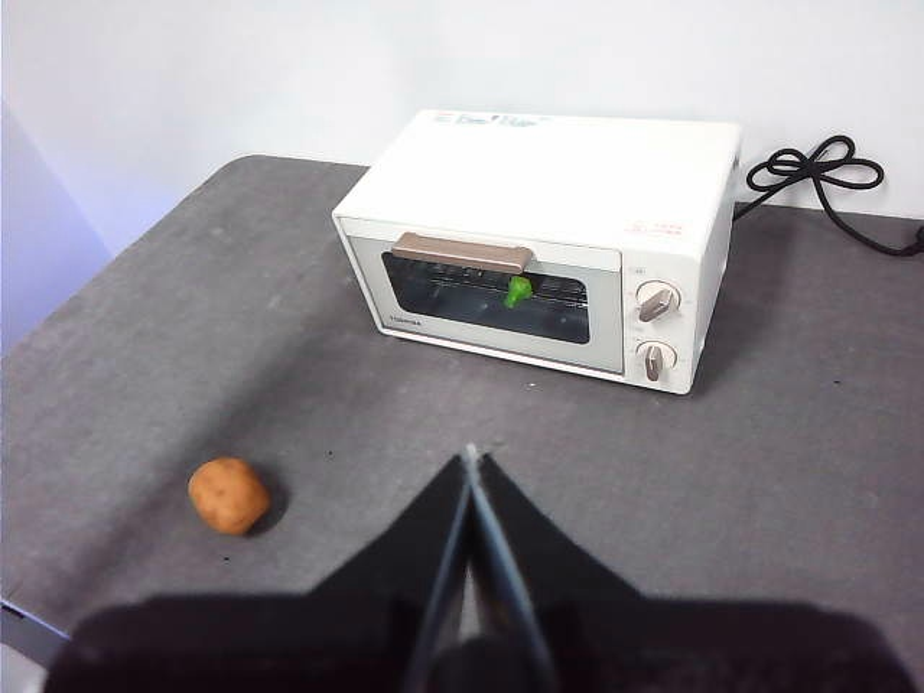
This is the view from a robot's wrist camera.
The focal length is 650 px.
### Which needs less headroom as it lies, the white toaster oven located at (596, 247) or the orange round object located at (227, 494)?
the orange round object

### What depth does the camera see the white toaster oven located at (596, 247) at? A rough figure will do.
56 cm

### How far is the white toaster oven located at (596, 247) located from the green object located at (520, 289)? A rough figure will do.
11 cm

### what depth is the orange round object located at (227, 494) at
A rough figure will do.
62 cm

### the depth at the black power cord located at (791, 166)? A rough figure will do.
80 cm

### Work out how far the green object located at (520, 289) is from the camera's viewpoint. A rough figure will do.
64 cm

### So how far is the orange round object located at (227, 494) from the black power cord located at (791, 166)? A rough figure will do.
74 cm

